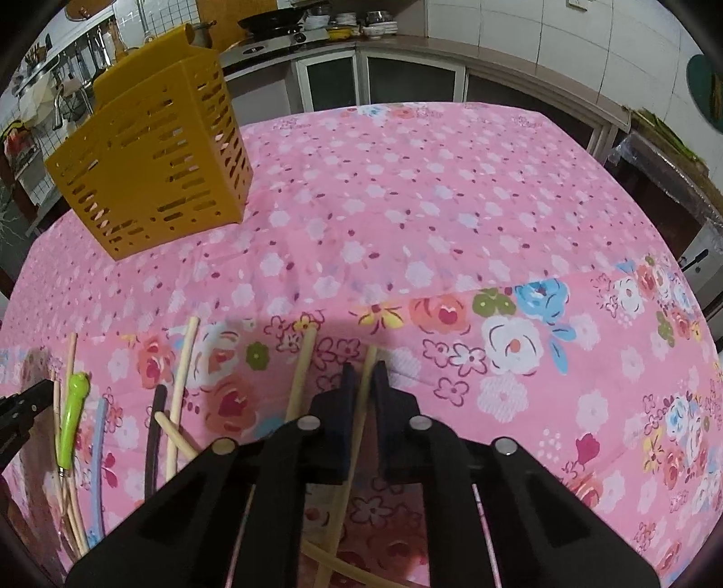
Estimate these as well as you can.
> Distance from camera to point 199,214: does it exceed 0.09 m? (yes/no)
Yes
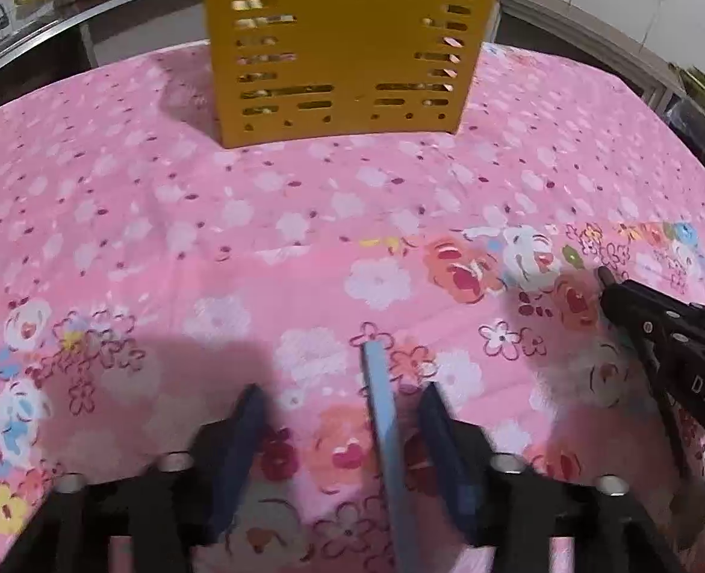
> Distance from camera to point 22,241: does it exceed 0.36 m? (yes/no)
No
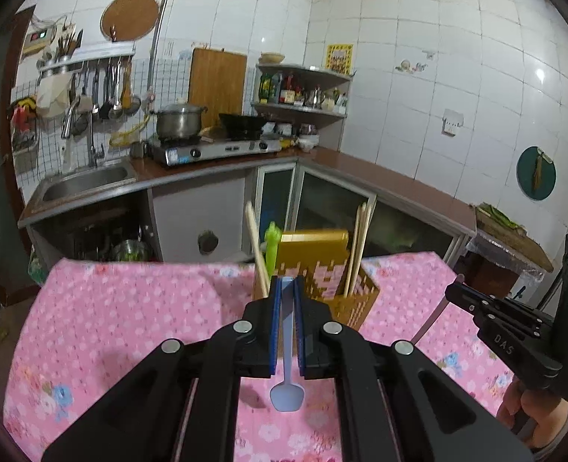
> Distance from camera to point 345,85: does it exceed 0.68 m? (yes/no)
Yes
